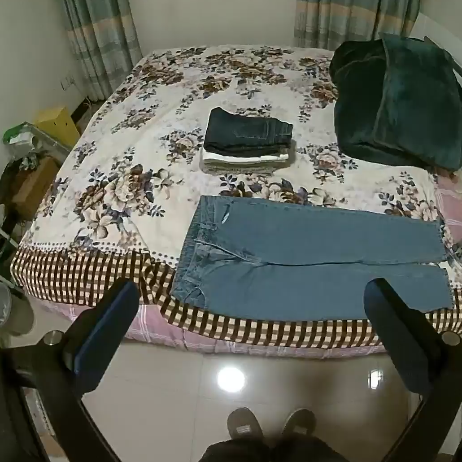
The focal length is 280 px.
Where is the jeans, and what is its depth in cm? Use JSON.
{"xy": [230, 133], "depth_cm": 92.7}
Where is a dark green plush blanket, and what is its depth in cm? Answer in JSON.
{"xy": [403, 109], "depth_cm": 90.0}
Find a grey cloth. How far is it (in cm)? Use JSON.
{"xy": [253, 259], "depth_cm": 78.6}
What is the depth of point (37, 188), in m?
1.39
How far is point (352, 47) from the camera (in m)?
1.17
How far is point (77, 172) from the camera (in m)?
1.03
